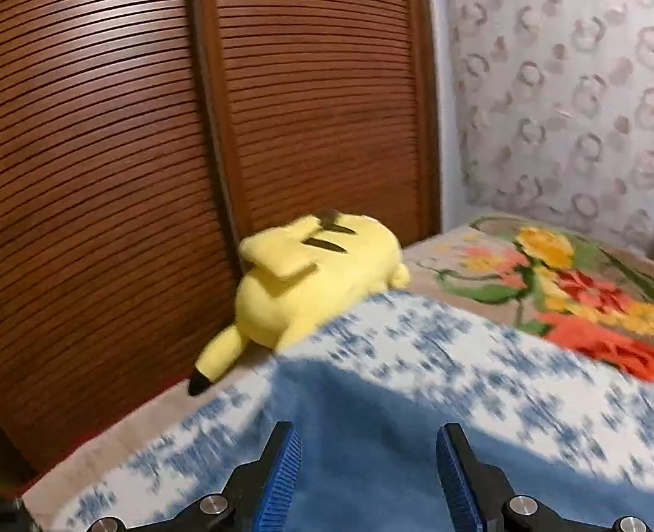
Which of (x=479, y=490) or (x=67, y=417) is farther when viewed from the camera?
(x=67, y=417)

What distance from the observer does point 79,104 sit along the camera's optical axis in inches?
22.37

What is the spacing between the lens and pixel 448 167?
2.119 metres

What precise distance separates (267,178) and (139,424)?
57.7 centimetres

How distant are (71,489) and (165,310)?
16.77 inches

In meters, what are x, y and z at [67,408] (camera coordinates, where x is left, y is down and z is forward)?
(0.570, 0.267, 0.645)

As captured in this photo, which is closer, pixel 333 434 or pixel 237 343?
pixel 333 434

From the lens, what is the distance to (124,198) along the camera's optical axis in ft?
2.225

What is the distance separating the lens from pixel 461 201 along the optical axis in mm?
2150

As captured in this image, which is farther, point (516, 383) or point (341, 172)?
point (341, 172)

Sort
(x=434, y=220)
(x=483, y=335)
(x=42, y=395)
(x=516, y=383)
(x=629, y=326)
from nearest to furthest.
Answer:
(x=516, y=383) < (x=483, y=335) < (x=42, y=395) < (x=629, y=326) < (x=434, y=220)

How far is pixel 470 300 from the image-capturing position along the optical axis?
82.1cm

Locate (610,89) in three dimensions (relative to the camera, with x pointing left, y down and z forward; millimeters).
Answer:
(-1236, -899, 1271)

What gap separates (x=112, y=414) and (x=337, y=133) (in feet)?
2.817

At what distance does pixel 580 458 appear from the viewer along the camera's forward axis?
213 millimetres

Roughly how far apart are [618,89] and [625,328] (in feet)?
4.202

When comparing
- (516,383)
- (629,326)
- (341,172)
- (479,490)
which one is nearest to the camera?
(479,490)

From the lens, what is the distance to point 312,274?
686 mm

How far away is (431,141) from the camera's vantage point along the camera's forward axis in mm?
1212

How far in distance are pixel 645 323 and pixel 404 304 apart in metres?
0.735

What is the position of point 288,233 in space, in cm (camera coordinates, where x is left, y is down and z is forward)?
(7.6, -6.4, 75.8)

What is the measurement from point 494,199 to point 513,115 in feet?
1.628

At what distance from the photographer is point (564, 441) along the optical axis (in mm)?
232
